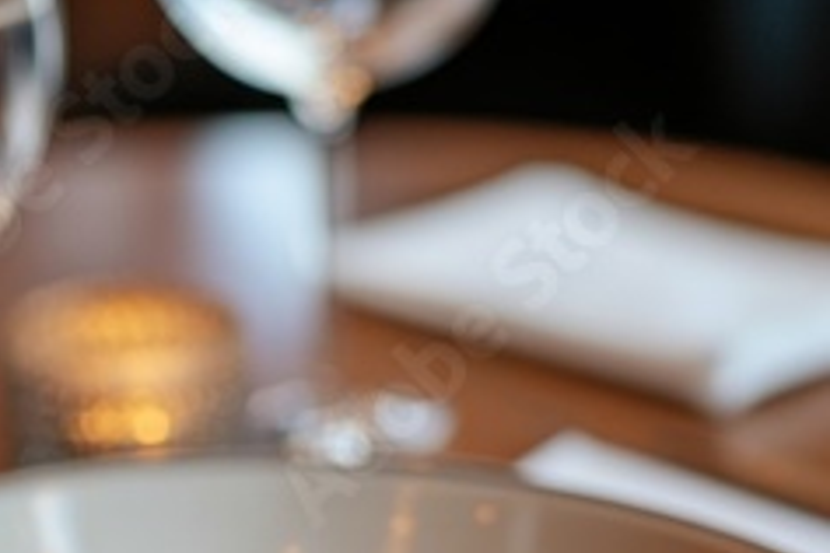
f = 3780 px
> How about the glass votive holder, does it exceed 30 mm across?
yes
> Tell me the distance between the camera and the glass votive holder. I need it in mm. Roughly is fine.
Depth: 973 mm.
